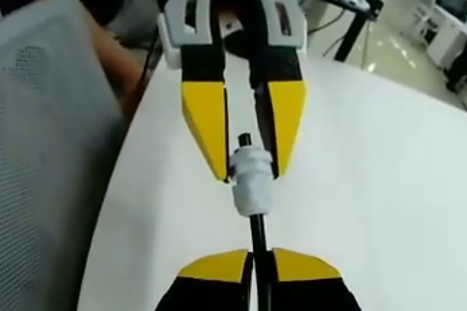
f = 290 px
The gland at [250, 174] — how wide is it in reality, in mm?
18mm
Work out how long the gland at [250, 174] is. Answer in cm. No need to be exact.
3cm
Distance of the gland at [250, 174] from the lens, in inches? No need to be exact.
5in
